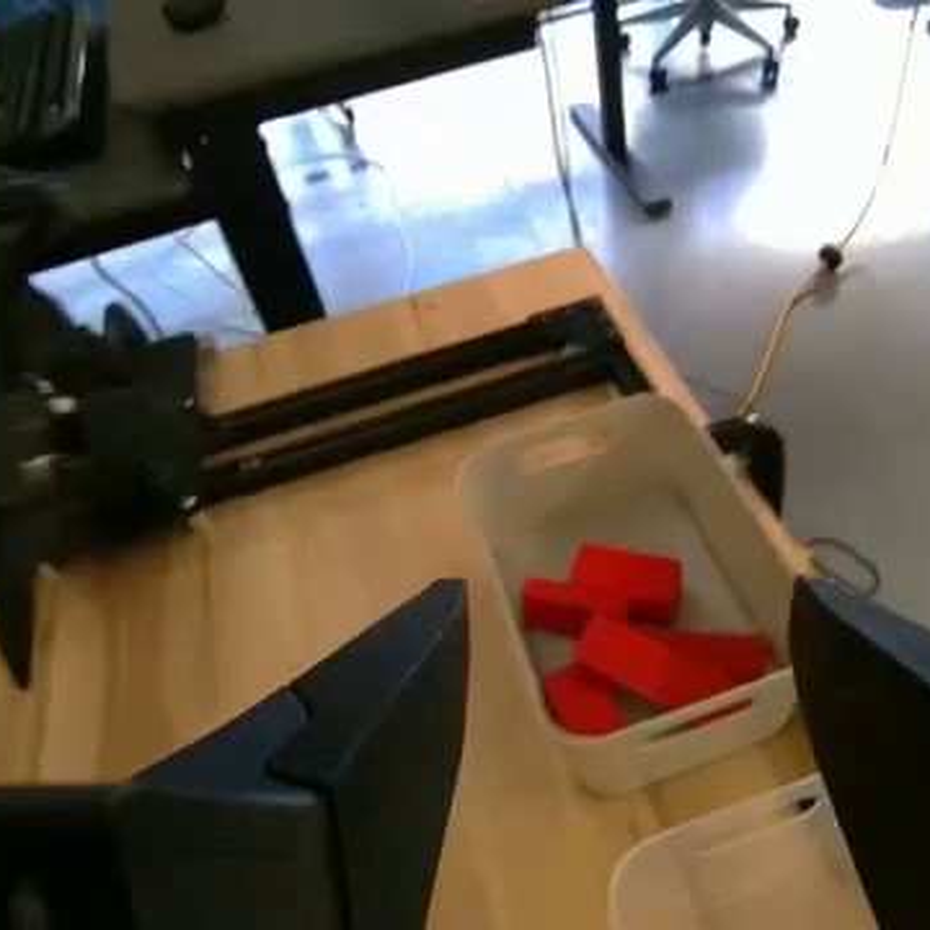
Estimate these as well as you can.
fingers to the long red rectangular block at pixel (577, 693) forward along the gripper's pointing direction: 274 millimeters
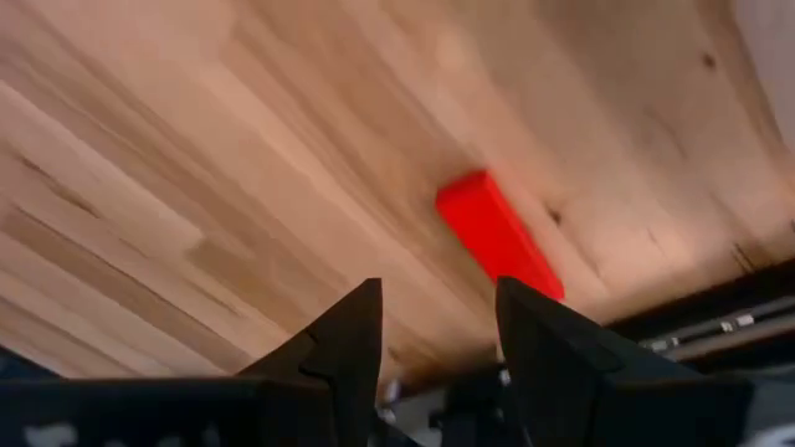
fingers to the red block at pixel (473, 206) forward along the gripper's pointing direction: 95 millimeters
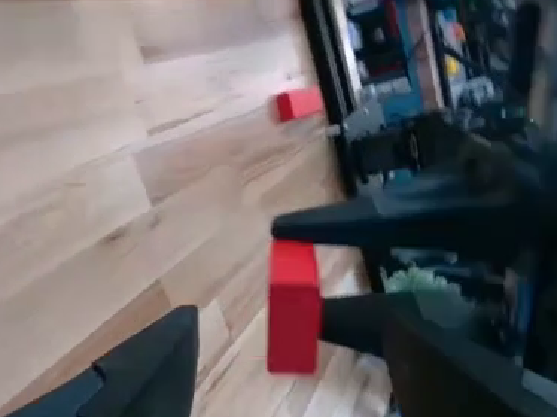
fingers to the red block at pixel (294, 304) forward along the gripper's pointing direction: 40 millimeters
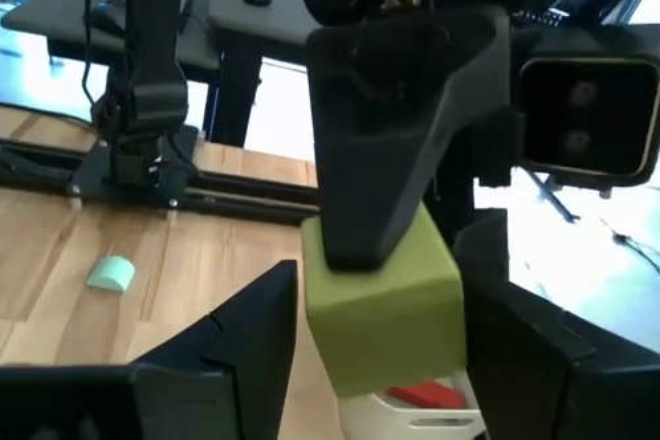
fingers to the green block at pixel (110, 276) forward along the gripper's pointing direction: 280 millimeters
